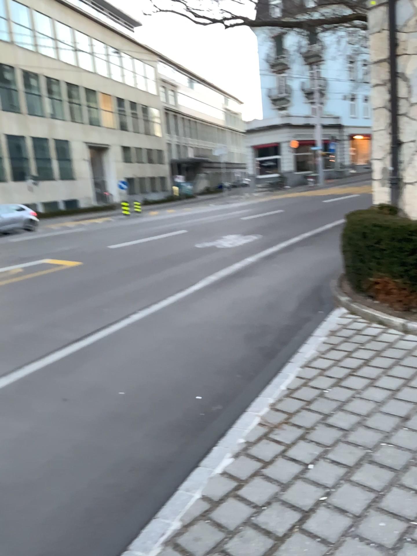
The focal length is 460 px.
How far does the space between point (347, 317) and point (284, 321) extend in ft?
2.03

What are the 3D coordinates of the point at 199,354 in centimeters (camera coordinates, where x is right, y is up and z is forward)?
(-7, -74, 418)

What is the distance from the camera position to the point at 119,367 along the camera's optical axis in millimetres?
4152

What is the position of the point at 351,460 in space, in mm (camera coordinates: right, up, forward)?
(744, -972, 2396)

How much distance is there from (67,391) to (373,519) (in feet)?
8.45

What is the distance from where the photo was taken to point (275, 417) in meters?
2.95

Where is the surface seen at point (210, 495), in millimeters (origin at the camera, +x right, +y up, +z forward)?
(15, -1104, 2297)

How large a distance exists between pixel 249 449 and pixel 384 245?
2618 mm

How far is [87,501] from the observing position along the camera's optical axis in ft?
7.76

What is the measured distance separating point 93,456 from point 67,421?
574 mm

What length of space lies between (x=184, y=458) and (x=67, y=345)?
2.74 meters

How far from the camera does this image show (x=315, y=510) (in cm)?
210

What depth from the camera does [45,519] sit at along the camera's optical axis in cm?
228

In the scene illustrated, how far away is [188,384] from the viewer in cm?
360

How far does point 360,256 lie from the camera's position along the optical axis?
4.65 metres

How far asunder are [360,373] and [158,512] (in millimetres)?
1803

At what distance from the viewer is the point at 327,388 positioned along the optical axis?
322 cm

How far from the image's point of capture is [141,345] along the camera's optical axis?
4.65m
